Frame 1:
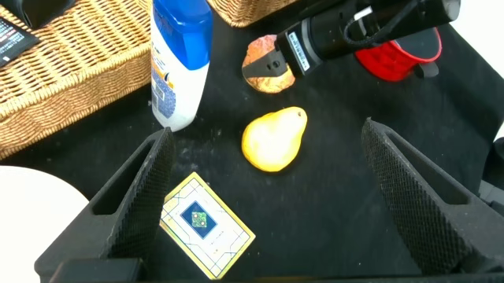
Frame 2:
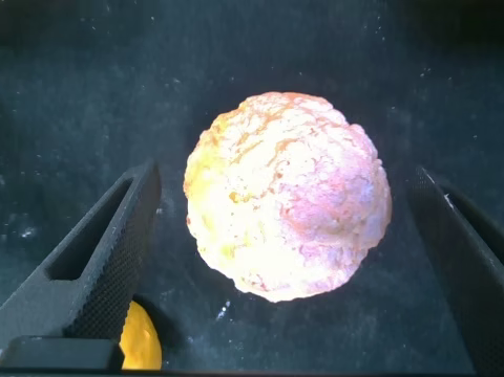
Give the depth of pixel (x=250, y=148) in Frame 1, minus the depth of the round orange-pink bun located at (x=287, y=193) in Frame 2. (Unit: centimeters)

20.2

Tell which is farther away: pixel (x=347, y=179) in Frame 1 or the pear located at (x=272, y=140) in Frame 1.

pixel (x=347, y=179) in Frame 1

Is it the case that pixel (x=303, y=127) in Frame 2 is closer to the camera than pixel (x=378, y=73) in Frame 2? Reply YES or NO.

YES.

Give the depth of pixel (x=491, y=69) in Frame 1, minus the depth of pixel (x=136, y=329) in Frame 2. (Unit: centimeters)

45.9

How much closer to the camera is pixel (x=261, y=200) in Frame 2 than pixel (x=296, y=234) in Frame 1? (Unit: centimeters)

21.1

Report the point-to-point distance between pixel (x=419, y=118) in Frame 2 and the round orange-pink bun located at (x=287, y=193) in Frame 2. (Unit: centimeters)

8.1

